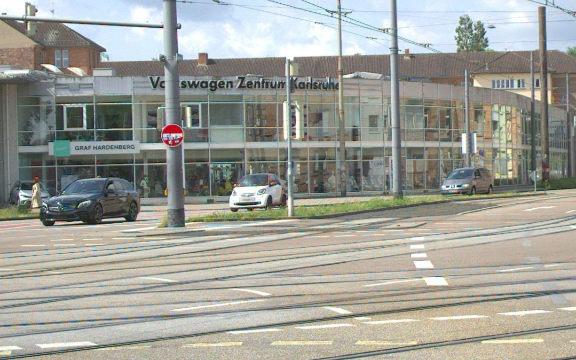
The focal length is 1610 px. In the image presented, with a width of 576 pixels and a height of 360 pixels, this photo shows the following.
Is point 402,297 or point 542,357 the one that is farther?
point 402,297

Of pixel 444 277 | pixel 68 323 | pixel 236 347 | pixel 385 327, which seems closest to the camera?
pixel 236 347

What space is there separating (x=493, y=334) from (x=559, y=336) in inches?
22.5

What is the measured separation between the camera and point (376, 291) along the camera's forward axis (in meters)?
18.9

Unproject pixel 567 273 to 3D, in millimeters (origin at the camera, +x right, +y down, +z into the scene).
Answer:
(3671, 1218, 21045)

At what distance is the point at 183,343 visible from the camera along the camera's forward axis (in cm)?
1355

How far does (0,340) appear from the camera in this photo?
1427 cm

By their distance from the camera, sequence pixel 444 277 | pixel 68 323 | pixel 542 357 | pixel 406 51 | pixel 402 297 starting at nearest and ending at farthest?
1. pixel 542 357
2. pixel 68 323
3. pixel 402 297
4. pixel 444 277
5. pixel 406 51

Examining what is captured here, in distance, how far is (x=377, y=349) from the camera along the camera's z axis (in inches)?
503

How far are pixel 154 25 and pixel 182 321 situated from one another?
2789 centimetres

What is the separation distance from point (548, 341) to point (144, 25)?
31.0m

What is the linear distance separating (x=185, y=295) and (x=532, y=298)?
13.5ft

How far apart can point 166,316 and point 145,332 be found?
1700mm

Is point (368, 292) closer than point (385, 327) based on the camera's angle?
No

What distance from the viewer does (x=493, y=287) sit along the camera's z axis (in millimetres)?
18990

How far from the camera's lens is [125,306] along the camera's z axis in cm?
1758

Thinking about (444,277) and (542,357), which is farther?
(444,277)

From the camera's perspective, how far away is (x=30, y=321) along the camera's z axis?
52.2ft

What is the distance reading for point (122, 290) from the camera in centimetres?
1992

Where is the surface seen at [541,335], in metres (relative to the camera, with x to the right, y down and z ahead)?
(2.15, 1.32, 13.60)

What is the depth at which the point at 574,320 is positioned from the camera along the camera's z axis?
48.5 ft

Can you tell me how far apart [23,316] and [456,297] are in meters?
4.64

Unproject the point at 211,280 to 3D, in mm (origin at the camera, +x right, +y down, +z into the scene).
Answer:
(-1025, 1332, 21539)
